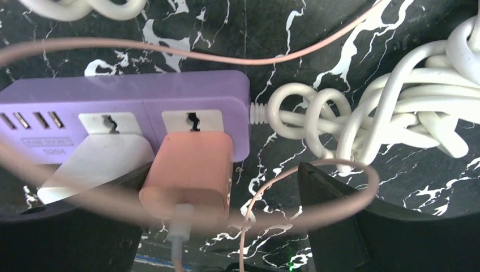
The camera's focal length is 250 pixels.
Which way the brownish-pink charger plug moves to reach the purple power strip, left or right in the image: left.
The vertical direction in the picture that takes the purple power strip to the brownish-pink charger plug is down.
